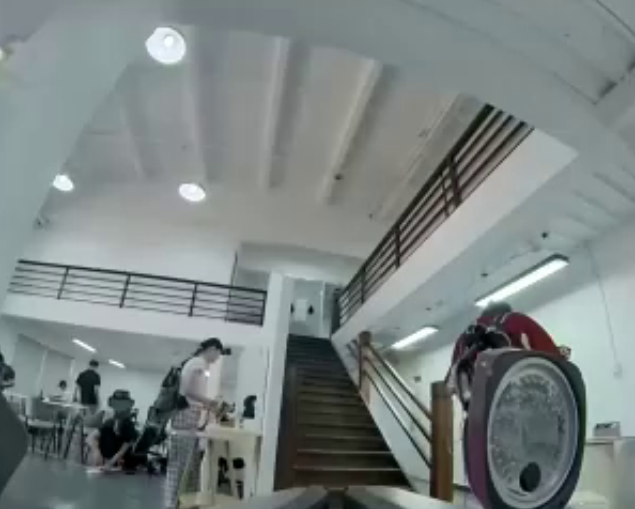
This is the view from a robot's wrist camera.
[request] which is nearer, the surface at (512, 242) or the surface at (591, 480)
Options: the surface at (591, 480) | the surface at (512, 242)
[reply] the surface at (591, 480)
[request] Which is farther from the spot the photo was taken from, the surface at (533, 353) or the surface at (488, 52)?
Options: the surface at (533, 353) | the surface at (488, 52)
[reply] the surface at (488, 52)
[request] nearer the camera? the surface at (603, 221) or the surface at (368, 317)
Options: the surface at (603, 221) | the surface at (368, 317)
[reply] the surface at (603, 221)
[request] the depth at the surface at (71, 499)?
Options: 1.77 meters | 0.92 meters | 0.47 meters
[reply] 1.77 meters
